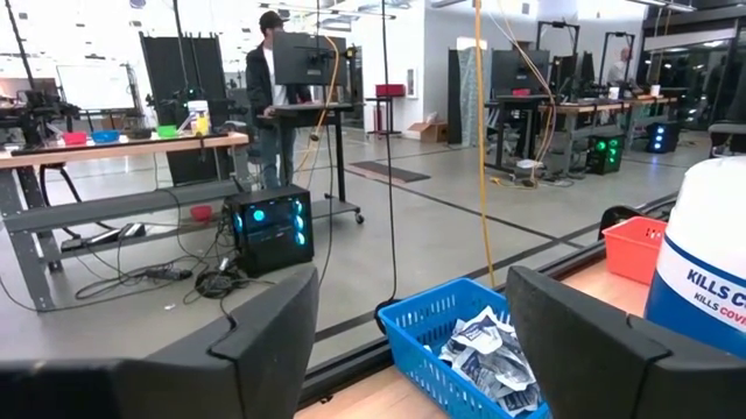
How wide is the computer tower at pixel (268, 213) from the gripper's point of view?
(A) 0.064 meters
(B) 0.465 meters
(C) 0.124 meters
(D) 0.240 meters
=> (B)
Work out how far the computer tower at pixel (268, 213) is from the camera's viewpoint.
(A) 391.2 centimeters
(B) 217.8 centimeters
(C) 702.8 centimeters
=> (B)
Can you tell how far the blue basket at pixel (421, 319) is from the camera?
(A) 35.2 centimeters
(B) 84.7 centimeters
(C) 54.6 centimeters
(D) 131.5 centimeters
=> (A)
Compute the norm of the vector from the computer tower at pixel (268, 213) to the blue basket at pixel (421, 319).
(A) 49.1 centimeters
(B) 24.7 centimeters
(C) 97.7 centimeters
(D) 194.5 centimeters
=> (D)
